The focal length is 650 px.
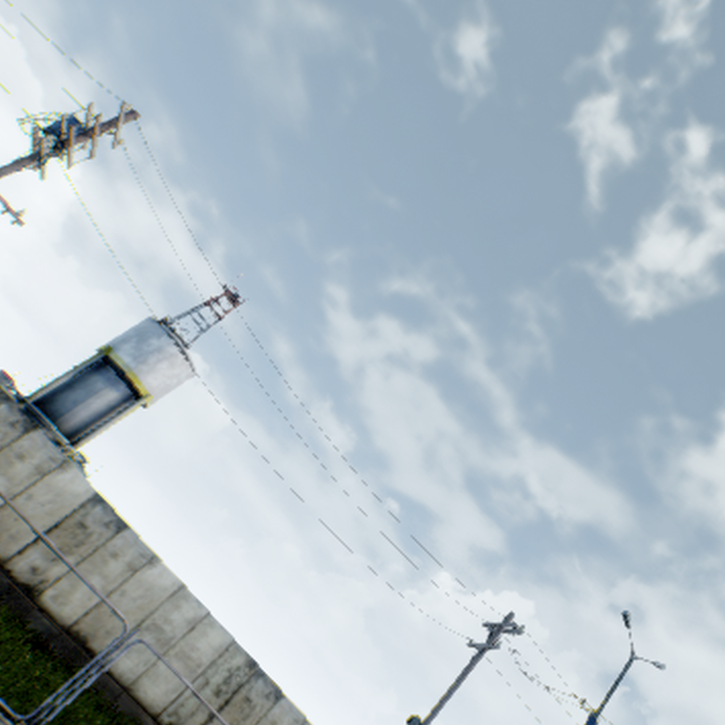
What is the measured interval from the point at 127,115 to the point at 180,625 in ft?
46.7

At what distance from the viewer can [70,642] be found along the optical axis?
19150mm

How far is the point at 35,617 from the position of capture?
18949mm

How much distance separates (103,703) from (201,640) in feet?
11.1

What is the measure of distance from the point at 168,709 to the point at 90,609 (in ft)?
12.4

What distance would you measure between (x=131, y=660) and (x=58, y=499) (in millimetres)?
5082

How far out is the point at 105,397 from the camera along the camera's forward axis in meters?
37.6

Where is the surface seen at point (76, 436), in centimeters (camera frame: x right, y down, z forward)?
(-1454, 406, 3721)

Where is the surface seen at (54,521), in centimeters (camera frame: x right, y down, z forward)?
(-829, 452, 1955)

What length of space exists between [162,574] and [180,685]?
332 centimetres

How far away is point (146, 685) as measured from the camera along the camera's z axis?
19.7 metres

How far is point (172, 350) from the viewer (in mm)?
38916

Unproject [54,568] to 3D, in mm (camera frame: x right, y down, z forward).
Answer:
(-8243, 5787, 19353)

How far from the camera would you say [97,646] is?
19400 mm

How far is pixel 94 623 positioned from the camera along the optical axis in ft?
63.9

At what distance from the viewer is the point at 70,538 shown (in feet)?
64.4

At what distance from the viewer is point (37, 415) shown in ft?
117
